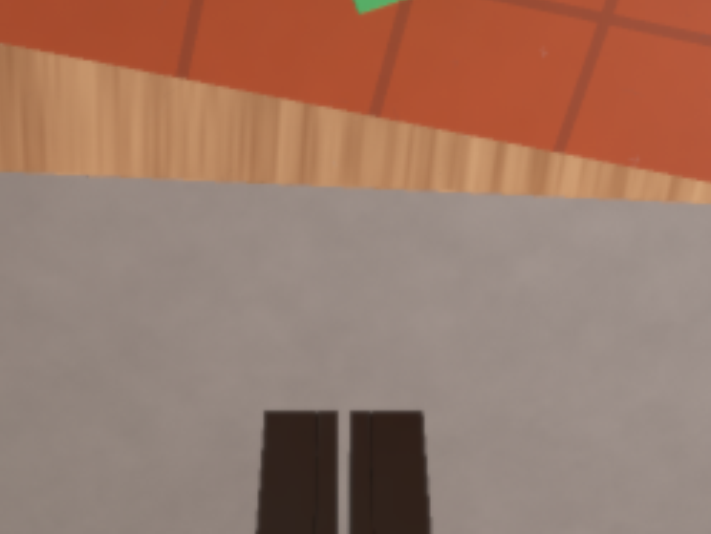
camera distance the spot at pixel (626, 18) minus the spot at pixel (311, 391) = -114.0 cm.
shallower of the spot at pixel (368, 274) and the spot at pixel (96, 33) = The spot at pixel (96, 33).
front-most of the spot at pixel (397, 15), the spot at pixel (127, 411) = The spot at pixel (397, 15).
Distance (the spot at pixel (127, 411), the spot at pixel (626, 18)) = 121.1 cm.
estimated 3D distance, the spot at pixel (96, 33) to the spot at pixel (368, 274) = 106.6 cm.
